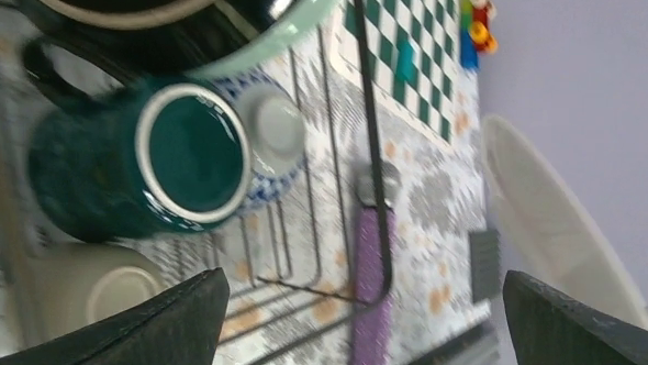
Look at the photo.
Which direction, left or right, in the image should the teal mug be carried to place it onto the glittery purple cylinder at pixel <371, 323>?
right

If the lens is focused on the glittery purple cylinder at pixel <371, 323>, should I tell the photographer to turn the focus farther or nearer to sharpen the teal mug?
nearer

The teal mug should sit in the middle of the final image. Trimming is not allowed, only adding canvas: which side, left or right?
left

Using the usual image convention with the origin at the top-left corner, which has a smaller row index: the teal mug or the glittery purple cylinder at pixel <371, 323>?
the teal mug

